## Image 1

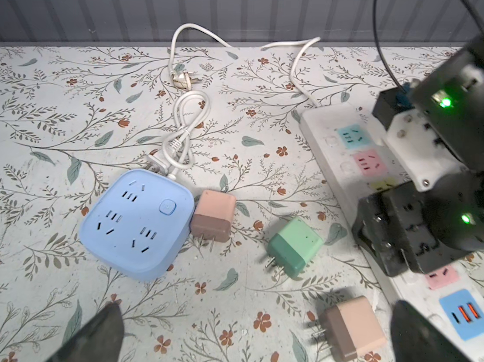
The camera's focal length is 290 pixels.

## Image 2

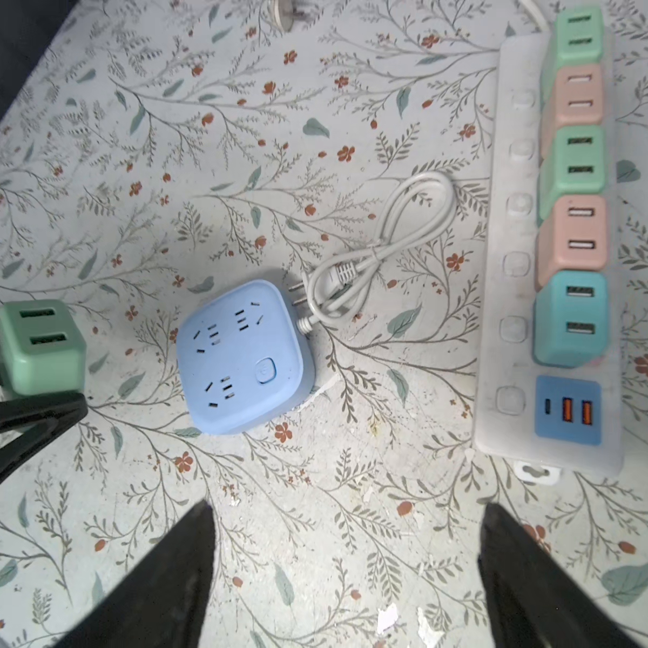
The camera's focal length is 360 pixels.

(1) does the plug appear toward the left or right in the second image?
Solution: left
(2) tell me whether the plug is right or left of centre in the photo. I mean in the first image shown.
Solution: right
